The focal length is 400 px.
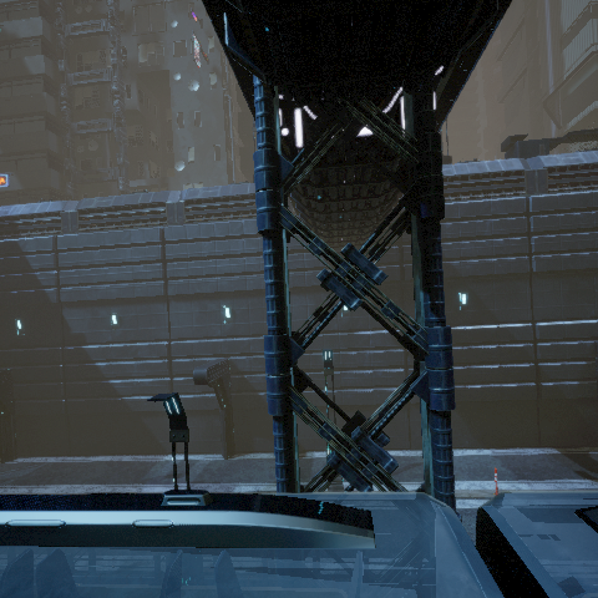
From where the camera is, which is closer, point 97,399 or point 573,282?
point 573,282

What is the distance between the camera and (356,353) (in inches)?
772

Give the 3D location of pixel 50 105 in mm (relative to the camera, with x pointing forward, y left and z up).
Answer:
(32560, 20023, 15479)

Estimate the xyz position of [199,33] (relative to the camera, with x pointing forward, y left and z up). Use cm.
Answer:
(3419, 831, 2209)

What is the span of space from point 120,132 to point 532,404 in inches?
1342

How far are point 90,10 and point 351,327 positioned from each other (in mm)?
36599

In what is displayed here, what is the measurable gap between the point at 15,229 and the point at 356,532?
2540cm

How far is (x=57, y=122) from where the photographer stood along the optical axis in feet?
111

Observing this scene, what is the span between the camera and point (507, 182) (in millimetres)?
19854

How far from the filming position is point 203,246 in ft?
67.4

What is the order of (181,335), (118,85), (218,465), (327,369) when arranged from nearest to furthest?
1. (327,369)
2. (218,465)
3. (181,335)
4. (118,85)

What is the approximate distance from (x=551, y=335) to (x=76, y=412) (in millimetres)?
24232

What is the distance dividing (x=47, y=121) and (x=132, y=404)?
26.0 m

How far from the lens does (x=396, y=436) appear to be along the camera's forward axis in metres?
19.5

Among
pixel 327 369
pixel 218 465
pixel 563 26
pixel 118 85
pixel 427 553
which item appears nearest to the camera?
pixel 427 553

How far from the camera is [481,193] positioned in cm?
1979

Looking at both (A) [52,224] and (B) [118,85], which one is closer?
(A) [52,224]

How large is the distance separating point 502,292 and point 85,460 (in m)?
22.7

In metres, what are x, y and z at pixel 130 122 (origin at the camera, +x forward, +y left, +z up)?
(36.18, 15.12, 15.64)

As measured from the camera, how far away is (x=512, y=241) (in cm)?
1907

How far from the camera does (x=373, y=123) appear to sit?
6427mm

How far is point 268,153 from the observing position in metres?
6.51

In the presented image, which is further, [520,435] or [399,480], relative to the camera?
[520,435]
